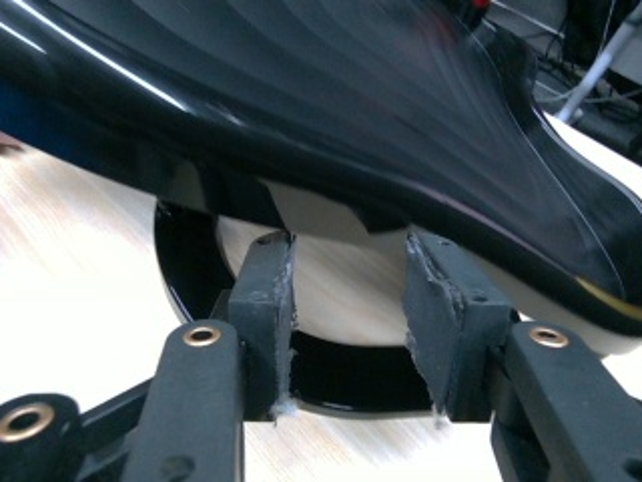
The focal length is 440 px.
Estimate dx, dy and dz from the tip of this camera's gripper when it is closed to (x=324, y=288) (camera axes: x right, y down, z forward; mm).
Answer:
(-5, 25, 176)

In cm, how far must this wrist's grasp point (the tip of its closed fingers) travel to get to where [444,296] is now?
3.5

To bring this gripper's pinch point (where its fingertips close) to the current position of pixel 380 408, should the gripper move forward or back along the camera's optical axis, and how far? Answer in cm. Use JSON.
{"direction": "forward", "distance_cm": 11.8}

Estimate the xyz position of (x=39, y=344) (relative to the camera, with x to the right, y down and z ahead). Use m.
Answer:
(-0.155, 0.057, 0.235)

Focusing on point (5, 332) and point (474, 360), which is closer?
point (474, 360)

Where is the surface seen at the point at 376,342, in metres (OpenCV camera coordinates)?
(0.034, 0.063, 0.270)

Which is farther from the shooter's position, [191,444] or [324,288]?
[324,288]

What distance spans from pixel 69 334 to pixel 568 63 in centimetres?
217.3

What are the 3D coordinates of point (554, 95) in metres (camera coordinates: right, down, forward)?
(0.925, -0.576, 1.735)

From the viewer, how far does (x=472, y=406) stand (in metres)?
0.079

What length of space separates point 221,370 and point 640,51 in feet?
5.702

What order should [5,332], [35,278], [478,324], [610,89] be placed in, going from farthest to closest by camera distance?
[610,89] → [35,278] → [5,332] → [478,324]

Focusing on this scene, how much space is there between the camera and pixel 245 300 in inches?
2.90

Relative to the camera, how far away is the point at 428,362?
9.0 centimetres

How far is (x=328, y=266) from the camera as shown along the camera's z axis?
0.299 meters

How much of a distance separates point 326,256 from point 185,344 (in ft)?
0.780

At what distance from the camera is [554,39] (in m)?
1.937

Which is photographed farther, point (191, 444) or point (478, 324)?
point (478, 324)

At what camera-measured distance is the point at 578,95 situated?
1504mm

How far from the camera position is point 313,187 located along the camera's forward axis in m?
0.096

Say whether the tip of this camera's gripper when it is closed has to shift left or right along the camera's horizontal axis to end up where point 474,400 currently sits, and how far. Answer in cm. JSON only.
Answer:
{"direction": "right", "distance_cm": 2.1}

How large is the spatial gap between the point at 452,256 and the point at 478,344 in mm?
22

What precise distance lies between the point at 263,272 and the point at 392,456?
19.0 centimetres

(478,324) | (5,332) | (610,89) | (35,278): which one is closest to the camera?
(478,324)

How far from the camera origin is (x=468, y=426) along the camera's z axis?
249 millimetres

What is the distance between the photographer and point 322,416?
0.238 meters
